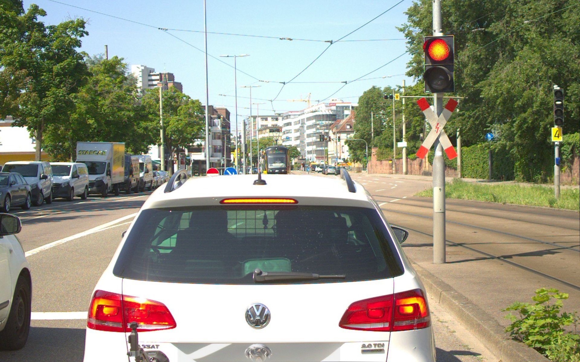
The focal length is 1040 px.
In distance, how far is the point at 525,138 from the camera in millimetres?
53110

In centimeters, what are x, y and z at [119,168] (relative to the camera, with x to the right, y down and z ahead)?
(-957, -47, 5860)

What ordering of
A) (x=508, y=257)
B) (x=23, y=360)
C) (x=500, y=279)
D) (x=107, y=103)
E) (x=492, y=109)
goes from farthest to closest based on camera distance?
(x=107, y=103)
(x=492, y=109)
(x=508, y=257)
(x=500, y=279)
(x=23, y=360)

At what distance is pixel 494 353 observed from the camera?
8.28 m

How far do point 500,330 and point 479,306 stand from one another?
1383mm

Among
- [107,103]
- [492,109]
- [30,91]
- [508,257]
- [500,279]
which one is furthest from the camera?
[107,103]

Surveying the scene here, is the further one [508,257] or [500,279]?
[508,257]

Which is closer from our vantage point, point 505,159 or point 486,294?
point 486,294

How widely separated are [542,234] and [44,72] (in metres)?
41.5

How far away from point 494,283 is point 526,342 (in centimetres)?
365

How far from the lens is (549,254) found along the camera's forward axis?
598 inches

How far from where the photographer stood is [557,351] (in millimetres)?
7462

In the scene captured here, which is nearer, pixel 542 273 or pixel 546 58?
pixel 542 273

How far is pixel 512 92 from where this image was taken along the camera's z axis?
5272 centimetres

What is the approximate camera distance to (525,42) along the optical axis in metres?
54.9

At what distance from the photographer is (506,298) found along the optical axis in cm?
1036

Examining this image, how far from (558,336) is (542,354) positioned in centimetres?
20

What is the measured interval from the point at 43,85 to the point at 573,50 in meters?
27.0

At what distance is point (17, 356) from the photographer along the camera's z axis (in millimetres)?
8170

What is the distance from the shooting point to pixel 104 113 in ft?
210

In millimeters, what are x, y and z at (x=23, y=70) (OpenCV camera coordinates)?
(-11822, -4739, 46268)

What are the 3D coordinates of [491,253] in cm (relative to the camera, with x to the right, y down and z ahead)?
(307, 114, 1558)

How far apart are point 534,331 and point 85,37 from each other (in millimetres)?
50477
